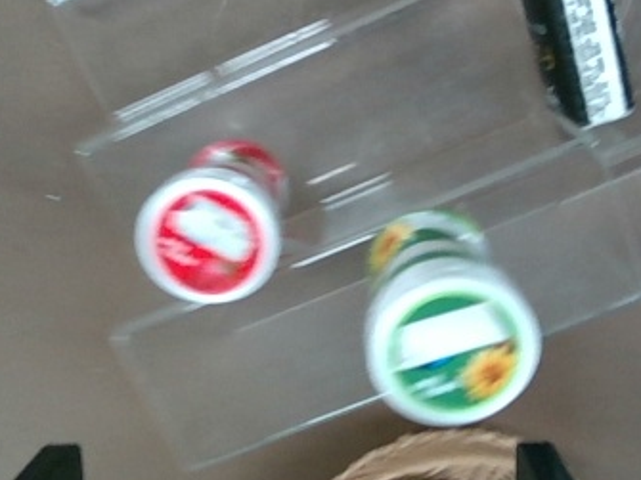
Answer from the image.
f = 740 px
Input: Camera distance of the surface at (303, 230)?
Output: 45.6 cm
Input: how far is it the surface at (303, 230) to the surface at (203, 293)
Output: 15.6 cm
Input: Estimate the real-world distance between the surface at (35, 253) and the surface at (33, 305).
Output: 3.7 cm
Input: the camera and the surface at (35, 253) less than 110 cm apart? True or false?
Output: true
